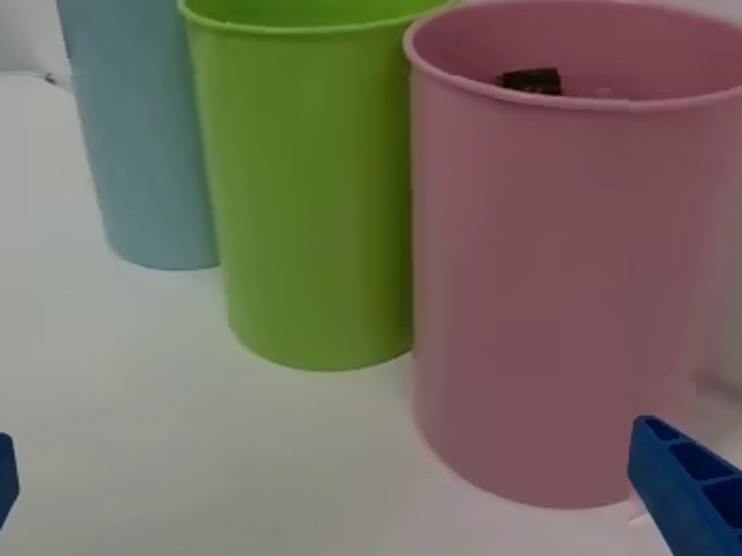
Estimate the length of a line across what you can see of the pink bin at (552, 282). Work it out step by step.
Actual size ≈ 13.8 cm
Edge pixels: (416, 252), (719, 252)
Size in pixels = 719 - 416 = 303 px
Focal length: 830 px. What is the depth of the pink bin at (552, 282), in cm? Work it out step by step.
Distance = focal length * actual size / size in pixels = 830 * 13.8 / 303 = 37.8 cm
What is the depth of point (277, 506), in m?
0.42
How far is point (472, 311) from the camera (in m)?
0.39
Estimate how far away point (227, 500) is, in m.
0.43
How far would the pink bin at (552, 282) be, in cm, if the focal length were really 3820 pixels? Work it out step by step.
Distance = focal length * actual size / size in pixels = 3820 * 13.8 / 303 = 174.0 cm
